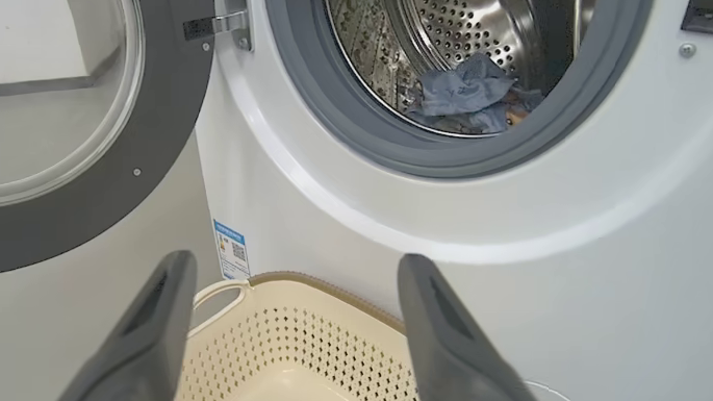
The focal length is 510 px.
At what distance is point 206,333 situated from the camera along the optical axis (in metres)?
0.55

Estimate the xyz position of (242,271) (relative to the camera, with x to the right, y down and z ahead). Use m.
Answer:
(-0.162, 0.102, 0.717)

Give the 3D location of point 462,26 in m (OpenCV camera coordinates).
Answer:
(0.142, -0.234, 0.709)

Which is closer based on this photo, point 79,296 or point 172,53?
point 172,53

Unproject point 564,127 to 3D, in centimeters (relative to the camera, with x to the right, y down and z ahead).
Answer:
(15.0, -5.3, 39.4)

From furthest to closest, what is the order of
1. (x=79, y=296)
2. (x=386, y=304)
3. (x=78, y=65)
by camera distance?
1. (x=79, y=296)
2. (x=386, y=304)
3. (x=78, y=65)

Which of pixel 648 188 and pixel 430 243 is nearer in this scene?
pixel 648 188

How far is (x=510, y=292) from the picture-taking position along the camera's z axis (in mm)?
464

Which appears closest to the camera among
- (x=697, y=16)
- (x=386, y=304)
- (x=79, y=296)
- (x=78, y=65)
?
(x=697, y=16)

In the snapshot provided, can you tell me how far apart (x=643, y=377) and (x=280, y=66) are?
16.45 inches

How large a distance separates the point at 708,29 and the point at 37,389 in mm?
720

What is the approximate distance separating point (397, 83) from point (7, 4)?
436mm

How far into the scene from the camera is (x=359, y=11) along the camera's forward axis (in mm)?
678

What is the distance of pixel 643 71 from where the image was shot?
1.140 ft

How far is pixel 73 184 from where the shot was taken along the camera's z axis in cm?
45.1

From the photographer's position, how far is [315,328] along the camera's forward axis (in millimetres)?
608

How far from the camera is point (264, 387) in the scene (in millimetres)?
616

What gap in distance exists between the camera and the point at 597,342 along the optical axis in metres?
0.43

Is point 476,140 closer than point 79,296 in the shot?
Yes

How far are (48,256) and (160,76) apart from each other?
210 millimetres

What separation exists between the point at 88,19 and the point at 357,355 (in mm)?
435

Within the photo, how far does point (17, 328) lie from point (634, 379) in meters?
0.72

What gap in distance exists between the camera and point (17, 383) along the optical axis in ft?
1.91
